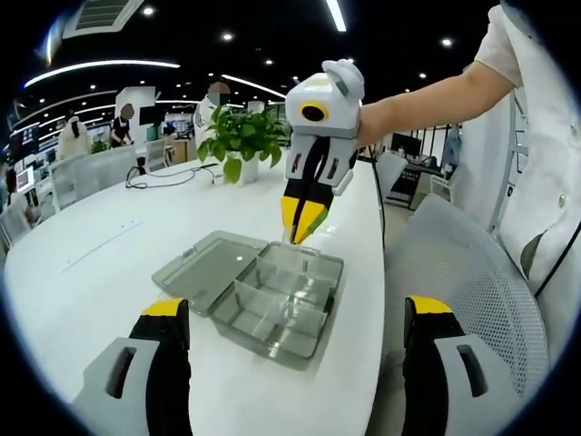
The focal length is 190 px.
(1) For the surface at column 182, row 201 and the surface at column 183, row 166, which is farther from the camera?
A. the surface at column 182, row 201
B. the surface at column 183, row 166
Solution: B
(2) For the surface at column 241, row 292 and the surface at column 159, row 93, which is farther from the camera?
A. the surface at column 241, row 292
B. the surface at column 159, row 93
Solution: B
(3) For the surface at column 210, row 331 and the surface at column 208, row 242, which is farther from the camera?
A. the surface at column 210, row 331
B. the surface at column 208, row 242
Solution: B
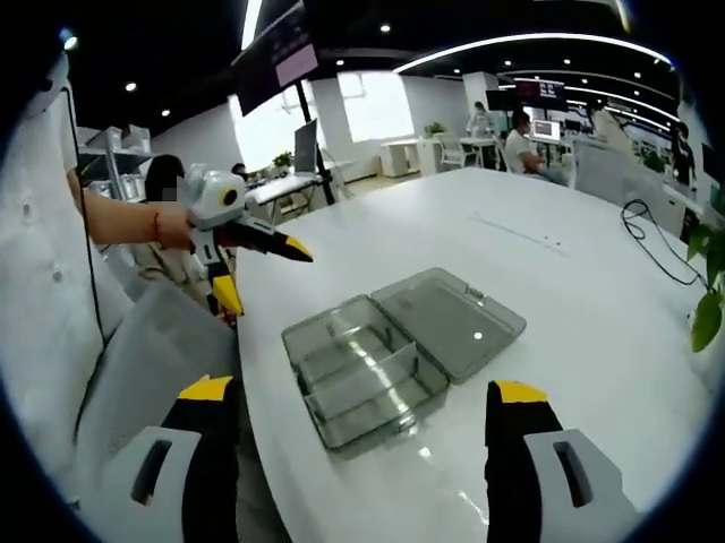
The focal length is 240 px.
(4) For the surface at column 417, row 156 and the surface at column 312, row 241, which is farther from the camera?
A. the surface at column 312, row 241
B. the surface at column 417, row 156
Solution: B
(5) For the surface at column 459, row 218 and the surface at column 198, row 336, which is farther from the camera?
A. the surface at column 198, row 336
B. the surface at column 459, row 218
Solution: B
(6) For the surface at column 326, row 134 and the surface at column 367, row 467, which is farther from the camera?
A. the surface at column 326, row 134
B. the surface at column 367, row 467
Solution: A
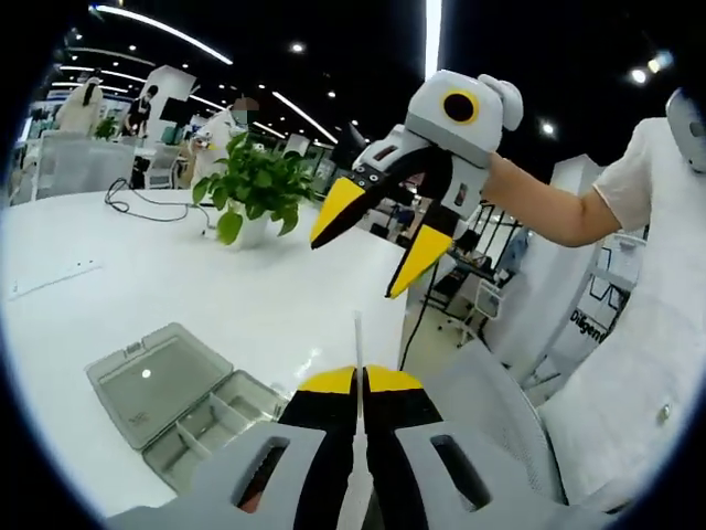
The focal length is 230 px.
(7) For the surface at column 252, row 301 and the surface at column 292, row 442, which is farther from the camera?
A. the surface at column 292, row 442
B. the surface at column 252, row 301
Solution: B
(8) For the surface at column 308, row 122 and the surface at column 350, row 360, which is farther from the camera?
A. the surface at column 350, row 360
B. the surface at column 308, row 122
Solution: B
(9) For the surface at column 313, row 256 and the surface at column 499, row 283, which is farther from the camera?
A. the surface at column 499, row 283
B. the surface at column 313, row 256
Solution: A
